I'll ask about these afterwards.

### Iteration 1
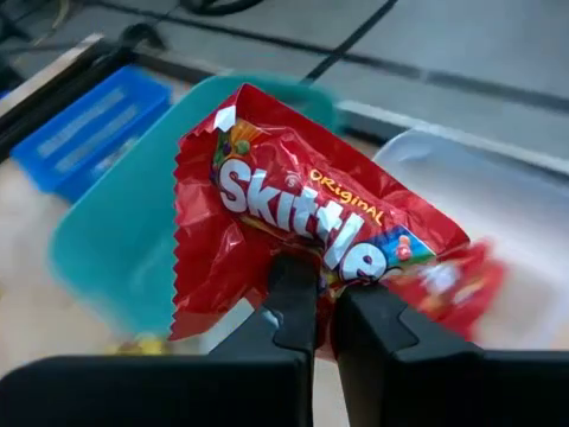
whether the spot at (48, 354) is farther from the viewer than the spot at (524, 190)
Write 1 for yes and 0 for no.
1
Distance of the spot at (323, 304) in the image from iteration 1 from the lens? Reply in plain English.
I'd estimate 89 millimeters.

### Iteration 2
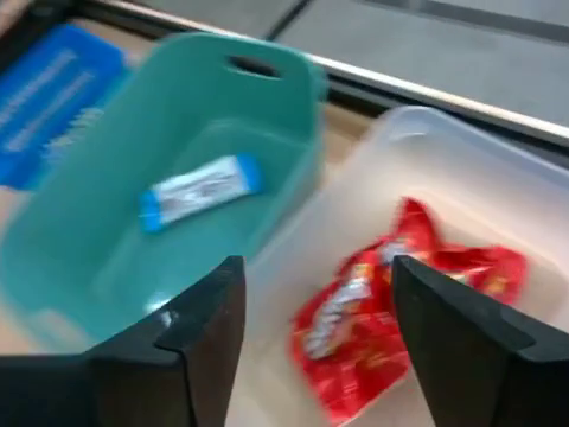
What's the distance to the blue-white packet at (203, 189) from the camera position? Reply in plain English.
Around 281 millimeters.

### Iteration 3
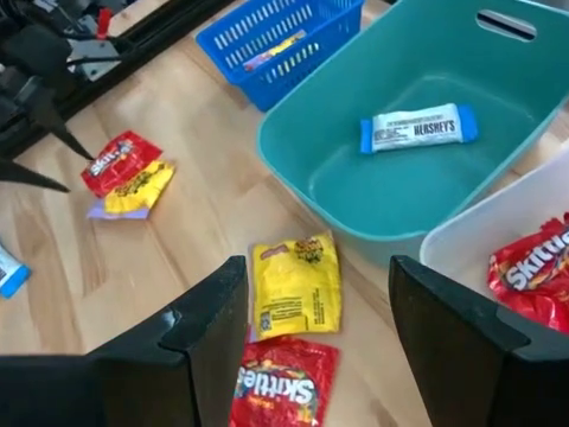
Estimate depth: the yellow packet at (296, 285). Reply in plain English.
It's roughly 274 millimeters from the lens.
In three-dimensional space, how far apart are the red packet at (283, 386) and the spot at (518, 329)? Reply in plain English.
approx 214 millimeters
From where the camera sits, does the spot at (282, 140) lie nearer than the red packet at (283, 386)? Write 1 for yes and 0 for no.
0
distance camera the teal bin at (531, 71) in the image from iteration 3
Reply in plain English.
Roughly 277 millimeters.
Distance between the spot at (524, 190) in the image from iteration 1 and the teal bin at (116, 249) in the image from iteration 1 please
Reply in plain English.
Roughly 284 millimeters in a straight line.
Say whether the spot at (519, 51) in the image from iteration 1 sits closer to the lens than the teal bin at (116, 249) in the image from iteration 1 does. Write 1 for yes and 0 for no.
0
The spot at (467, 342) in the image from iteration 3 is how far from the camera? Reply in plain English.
Looks like 69 millimeters.
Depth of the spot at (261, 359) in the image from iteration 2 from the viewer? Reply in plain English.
I'd estimate 230 millimeters.
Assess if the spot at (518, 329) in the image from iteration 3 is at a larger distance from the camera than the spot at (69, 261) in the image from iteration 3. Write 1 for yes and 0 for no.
0
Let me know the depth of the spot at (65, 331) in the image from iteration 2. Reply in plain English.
Maybe 209 millimeters.
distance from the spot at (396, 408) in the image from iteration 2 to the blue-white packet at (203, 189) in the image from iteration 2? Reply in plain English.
Looks like 186 millimeters.
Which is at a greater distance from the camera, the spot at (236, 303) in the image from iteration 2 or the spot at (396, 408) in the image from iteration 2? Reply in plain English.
The spot at (396, 408) in the image from iteration 2 sits farther back.
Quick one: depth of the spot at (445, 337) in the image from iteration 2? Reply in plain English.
Around 78 millimeters.
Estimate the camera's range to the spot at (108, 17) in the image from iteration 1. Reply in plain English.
About 2979 millimeters.
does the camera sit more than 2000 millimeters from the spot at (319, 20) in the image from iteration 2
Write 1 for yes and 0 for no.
0
